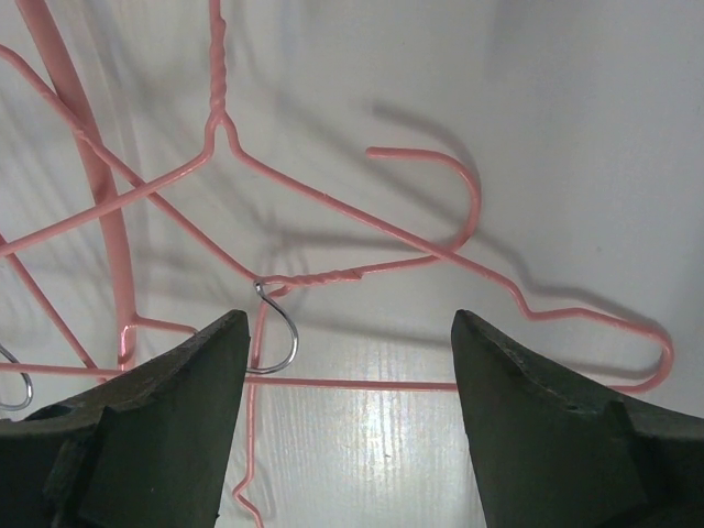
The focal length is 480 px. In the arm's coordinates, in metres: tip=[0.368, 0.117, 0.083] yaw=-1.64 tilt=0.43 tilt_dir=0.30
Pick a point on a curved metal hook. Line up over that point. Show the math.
Curved metal hook: pixel (2, 406)
Going straight down, the gripper lands at: (376, 230)
Offset right in the image ≈ -0.246 m
Offset up in the image ≈ -0.147 m
Image right, in the arm's axes = (cos(yaw), sin(yaw)) = (cos(-1.64), sin(-1.64)) = (-0.069, -0.998)
Image up, in the arm's axes = (-sin(yaw), cos(yaw)) = (0.998, -0.069)
Move = offset right × image right + offset up × image up = -0.246 × (-0.069, -0.998) + (-0.147) × (0.998, -0.069) = (-0.130, 0.256) m
Target = tip + move = (0.368, 0.117) + (-0.130, 0.256) = (0.238, 0.373) m
Distance to move = √((-0.130)² + 0.256²) = 0.287 m
Lined up before moving (within 0.02 m)? 0.287 ≥ 0.02, so no
